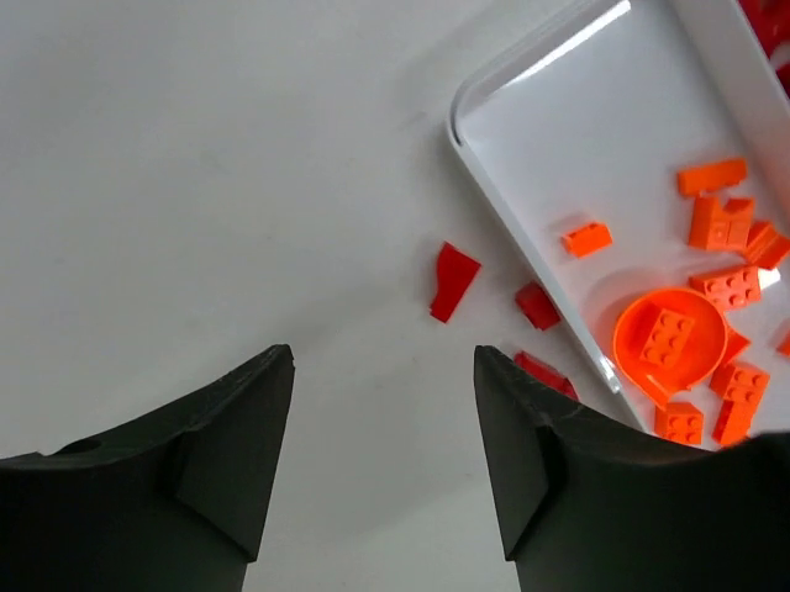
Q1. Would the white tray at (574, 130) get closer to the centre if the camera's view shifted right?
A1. Yes.

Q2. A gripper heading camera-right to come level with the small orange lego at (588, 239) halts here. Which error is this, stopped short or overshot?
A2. Stopped short.

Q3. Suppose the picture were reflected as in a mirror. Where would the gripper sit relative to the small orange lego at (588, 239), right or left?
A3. Right.

